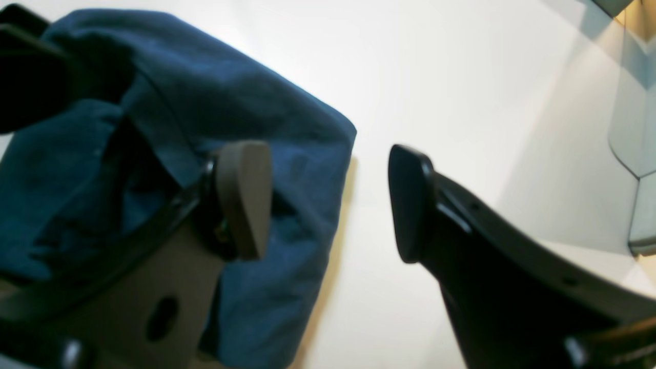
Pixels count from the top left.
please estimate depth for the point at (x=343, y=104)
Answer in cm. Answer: 28.9 centimeters
